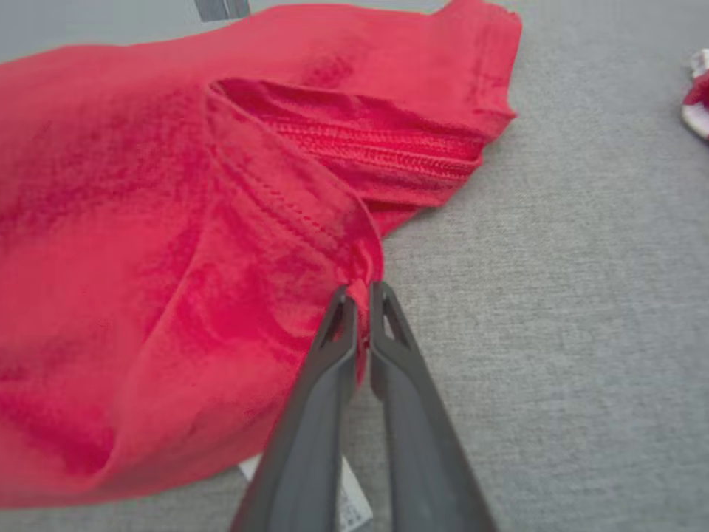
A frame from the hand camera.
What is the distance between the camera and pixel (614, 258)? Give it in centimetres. I'd estimate 13.4 centimetres.
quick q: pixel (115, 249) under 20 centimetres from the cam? Yes
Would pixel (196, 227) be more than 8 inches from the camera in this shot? No
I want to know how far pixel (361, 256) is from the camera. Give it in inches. Looks like 4.6 inches.
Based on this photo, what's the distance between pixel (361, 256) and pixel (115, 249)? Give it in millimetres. ~82 millimetres
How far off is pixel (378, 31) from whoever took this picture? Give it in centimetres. Approximately 20.3 centimetres.
